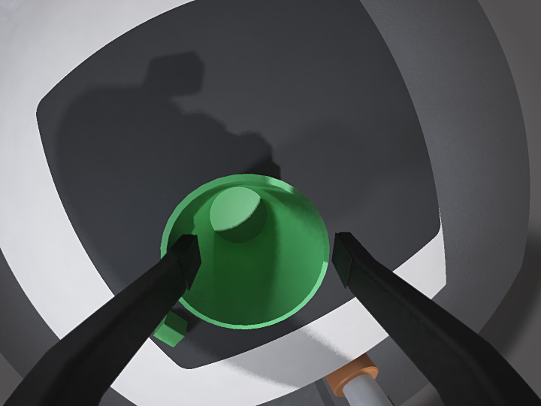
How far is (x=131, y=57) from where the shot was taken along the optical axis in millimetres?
156

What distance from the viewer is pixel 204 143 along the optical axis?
0.188m

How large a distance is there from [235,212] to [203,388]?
0.942ft

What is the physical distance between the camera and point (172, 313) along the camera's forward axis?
0.678 feet

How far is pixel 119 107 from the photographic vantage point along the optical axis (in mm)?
164

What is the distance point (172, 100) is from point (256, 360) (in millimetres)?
324

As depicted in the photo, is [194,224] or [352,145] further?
[352,145]

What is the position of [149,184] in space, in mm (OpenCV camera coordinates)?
(-113, -17, 184)

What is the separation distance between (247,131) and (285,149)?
3.9cm

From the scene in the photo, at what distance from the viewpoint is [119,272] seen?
0.191 m

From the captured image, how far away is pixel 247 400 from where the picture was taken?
0.259 meters

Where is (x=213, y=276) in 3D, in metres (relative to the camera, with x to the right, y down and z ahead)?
(-0.039, 0.050, 0.140)

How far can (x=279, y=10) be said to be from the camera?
173mm

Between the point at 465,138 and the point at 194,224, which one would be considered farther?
the point at 465,138

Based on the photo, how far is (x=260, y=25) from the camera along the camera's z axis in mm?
174

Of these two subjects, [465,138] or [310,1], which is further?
[465,138]

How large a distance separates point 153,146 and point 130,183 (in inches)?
1.67
